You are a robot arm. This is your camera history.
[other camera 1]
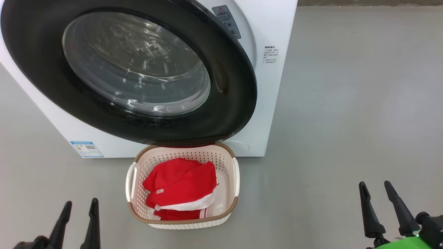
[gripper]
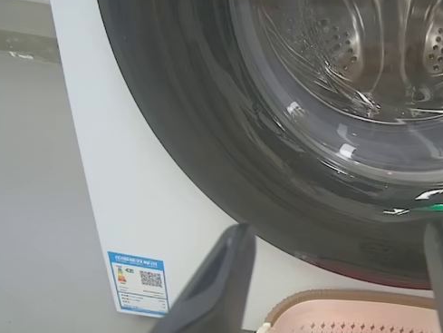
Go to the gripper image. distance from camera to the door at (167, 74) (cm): 37.8
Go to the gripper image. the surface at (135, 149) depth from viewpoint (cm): 47.0
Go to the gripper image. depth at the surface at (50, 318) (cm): 65.7
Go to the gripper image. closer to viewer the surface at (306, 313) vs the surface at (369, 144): surface at (369, 144)
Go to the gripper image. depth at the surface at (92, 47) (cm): 42.4
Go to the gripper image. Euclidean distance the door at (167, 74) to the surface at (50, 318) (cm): 43.0
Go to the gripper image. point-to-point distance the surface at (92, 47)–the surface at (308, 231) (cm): 25.2
